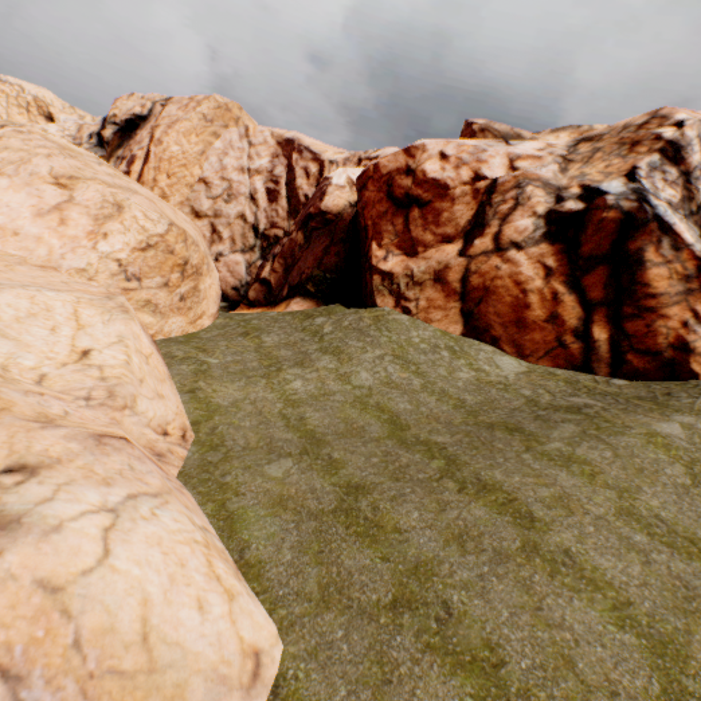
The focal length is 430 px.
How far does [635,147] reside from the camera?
2176cm

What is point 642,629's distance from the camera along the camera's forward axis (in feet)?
25.3

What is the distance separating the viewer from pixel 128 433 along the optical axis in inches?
430

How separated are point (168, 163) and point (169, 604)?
61018mm

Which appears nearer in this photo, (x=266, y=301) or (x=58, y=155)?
(x=58, y=155)

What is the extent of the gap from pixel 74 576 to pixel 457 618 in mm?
6182

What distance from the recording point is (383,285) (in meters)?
25.7

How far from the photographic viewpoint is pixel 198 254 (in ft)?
81.4

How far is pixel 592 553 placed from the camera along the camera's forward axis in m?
9.31

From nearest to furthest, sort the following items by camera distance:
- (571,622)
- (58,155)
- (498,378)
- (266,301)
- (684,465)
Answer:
(571,622), (684,465), (498,378), (58,155), (266,301)

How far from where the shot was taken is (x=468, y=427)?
15.1 m

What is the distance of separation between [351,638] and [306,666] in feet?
2.80

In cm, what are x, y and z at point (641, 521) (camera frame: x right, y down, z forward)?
(696, 408, 1037)

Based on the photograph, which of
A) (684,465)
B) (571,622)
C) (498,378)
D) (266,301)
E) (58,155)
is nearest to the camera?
(571,622)

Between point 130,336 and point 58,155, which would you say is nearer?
point 130,336

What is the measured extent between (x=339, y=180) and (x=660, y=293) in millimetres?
25383

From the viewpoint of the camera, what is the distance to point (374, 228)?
1129 inches

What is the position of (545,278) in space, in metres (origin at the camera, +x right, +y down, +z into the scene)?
(9.83, -3.64, 21.54)

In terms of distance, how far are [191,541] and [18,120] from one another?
87.9 meters

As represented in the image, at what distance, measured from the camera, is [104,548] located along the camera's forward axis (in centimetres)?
653

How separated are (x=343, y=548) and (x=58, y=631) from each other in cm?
533

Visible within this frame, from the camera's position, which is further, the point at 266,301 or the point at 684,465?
the point at 266,301

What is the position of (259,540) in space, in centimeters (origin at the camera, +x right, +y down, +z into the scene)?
(-203, 423, 969)
